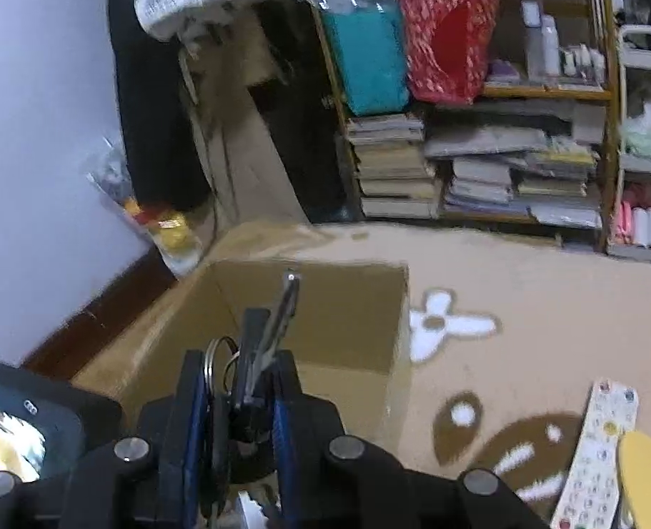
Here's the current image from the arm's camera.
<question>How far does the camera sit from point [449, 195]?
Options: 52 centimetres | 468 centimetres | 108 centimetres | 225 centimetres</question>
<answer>108 centimetres</answer>
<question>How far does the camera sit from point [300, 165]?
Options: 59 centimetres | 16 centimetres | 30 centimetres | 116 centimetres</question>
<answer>116 centimetres</answer>
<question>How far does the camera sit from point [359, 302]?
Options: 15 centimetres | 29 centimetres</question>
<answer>29 centimetres</answer>
